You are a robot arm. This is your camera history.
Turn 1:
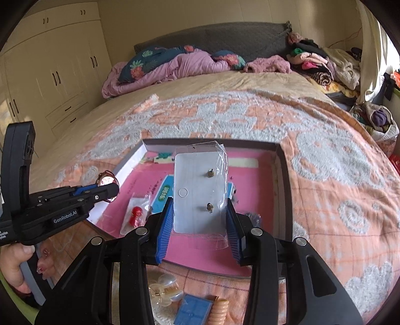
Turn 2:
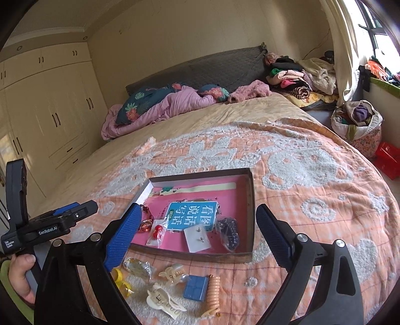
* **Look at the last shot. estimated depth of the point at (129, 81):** 216.4 cm.
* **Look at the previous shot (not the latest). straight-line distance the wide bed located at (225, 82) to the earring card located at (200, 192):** 90.2 cm.
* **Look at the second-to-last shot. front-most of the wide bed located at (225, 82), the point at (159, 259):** The point at (159, 259).
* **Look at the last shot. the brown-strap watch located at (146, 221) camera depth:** 31.4 cm.
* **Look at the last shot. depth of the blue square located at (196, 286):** 17.6 cm.
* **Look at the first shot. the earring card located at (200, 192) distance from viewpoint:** 11.1 cm.
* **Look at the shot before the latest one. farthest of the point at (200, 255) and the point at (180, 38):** The point at (180, 38).
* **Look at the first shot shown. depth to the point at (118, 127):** 54.8 cm.
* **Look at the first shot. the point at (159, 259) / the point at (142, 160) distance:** 30.4 cm.
